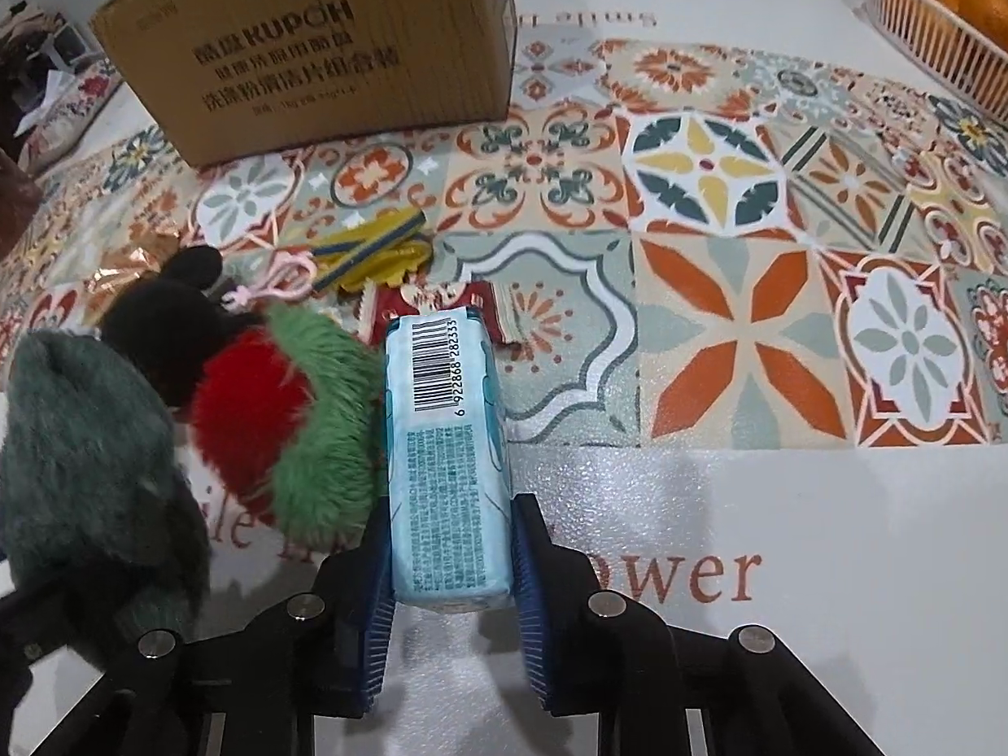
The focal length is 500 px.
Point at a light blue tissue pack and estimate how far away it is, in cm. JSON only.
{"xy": [444, 439], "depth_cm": 11.1}
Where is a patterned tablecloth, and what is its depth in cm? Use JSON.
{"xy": [770, 242], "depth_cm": 19.3}
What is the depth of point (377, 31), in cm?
20.8
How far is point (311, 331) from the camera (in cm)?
15.7
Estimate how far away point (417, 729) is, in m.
0.149
